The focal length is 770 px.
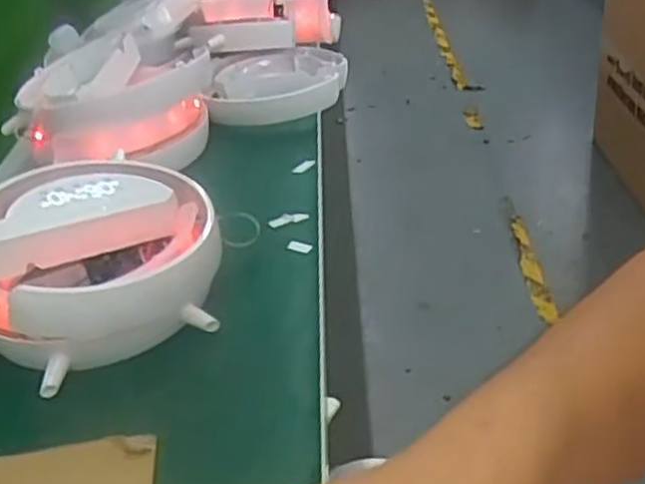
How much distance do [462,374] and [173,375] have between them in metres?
1.05

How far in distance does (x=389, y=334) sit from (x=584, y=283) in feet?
1.52

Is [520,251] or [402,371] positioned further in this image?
[520,251]

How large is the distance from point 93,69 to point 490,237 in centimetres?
119.9

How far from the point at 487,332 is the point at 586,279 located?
29.1 cm

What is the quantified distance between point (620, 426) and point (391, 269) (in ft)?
4.56

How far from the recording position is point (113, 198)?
491mm

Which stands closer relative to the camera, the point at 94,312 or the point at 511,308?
the point at 94,312

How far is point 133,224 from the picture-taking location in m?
0.48

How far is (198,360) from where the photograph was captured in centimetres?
45.9

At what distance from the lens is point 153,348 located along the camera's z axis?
471mm

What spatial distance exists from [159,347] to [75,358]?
0.157ft

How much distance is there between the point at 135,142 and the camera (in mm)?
659

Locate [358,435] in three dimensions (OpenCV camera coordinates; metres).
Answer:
(0.066, 0.354, 1.405)

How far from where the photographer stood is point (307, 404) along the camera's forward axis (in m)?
0.42

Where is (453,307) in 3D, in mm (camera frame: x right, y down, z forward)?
(272, 137, 1584)

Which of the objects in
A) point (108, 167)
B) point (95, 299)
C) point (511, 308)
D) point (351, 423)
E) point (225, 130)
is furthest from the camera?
point (511, 308)

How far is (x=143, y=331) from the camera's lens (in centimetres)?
46.4

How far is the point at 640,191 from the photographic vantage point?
171.9 centimetres

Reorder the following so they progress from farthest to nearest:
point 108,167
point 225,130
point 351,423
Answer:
point 351,423 > point 225,130 > point 108,167

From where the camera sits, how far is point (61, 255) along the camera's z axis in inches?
18.43

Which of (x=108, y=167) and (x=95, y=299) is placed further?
(x=108, y=167)

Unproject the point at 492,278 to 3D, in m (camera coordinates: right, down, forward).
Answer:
(0.368, 0.080, 1.640)
